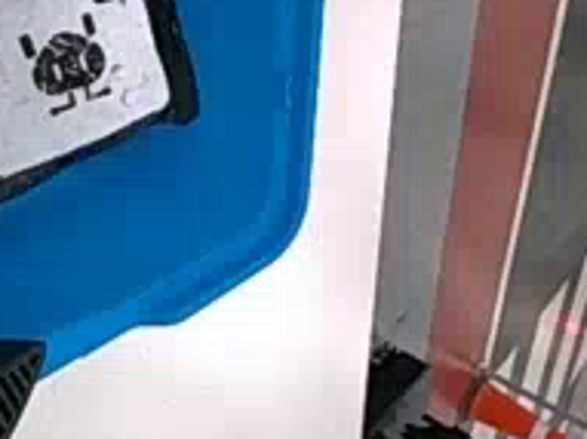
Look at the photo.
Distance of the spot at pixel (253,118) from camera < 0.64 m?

Yes

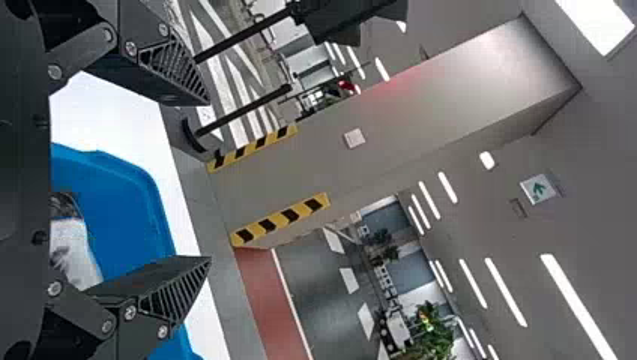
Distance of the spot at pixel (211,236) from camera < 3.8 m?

Yes

